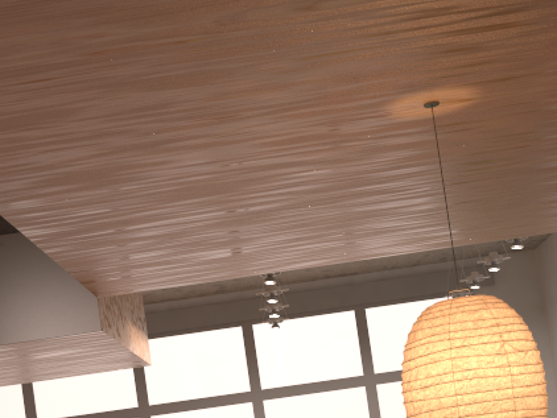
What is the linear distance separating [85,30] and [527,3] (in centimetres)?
103

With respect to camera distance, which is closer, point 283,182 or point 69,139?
point 69,139

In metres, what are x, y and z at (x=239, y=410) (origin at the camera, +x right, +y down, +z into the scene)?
(-0.35, 1.79, 10.28)

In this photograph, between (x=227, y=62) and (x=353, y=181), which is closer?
(x=227, y=62)

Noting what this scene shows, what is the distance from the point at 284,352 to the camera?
10.4 meters

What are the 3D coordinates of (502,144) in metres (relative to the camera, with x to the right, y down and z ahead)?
(0.77, -0.22, 4.14)

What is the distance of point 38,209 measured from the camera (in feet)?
13.4

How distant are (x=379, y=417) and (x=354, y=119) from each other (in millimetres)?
7016

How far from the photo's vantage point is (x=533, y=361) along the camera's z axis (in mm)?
3248

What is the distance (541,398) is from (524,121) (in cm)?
104

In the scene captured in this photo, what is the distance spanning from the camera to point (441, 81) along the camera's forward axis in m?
3.35

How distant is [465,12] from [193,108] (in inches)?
31.3

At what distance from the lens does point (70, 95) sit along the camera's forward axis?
9.87ft

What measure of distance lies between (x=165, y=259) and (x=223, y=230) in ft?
1.76

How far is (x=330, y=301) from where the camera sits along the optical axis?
10.4 metres

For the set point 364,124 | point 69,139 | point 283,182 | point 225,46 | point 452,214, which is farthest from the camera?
point 452,214

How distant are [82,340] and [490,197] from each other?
8.10ft

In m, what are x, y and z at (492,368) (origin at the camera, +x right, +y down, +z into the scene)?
(0.59, 0.43, 3.17)

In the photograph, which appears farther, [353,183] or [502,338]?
[353,183]

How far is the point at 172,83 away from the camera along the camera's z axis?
3036 mm

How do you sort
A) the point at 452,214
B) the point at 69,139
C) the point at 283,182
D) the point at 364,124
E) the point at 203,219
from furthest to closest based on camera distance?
the point at 452,214, the point at 203,219, the point at 283,182, the point at 364,124, the point at 69,139

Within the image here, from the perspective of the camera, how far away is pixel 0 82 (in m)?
2.85

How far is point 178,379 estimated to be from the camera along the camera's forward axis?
10344mm
